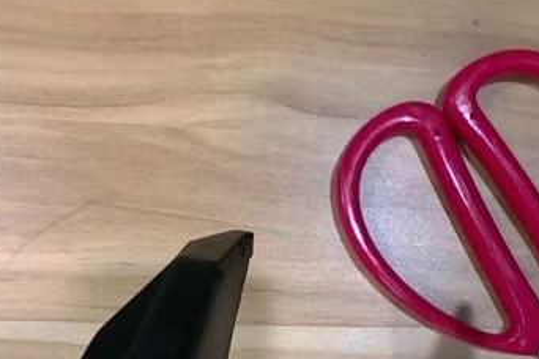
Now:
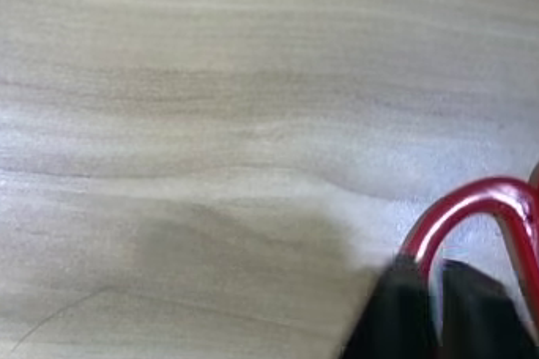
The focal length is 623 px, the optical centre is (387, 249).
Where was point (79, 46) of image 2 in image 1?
out of view
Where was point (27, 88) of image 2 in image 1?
[10, 32]
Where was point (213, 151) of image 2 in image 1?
[181, 82]
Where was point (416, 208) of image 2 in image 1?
[357, 123]
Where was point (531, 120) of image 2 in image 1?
[448, 48]
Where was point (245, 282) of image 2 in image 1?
[214, 191]
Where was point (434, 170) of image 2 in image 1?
[370, 92]
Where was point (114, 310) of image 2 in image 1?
[99, 221]
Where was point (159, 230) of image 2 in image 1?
[137, 151]
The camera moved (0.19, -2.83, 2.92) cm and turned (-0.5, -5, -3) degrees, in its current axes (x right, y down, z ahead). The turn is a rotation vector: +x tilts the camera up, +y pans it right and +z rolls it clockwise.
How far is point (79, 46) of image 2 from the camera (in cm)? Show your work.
Match in image 1: out of view, so can't triangulate
Estimated depth ≈ 15.5 cm
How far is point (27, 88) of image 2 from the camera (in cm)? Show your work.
Match in image 1: (10, 32)
Lens distortion: small
With the camera's turn undone = (10, 32) rotated by (0.5, 5, 3) degrees = (91, 19)
Parallax in y = 19 − 88 = -69 px
Pixels from centre = 19 − 249 = -230 px
Depth = (focal length × move down − pixels from centre × move ahead) / parallax = (623 × (-2.83) − (-230) × 2.92) / (-69) = (-1763.09 − (-671.6)) / (-69) = -1091.49 / (-69) = 15.8 cm
